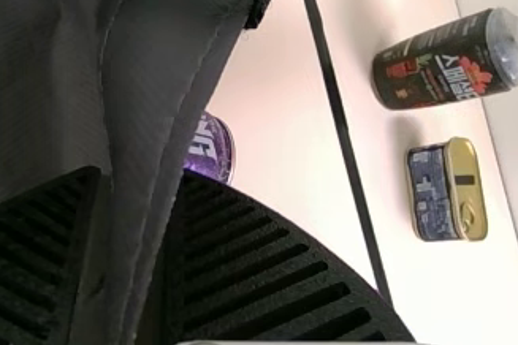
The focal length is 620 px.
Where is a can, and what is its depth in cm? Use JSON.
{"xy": [442, 173], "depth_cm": 57.3}
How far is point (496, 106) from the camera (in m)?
0.733
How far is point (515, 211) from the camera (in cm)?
72.7
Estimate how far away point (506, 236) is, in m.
0.716
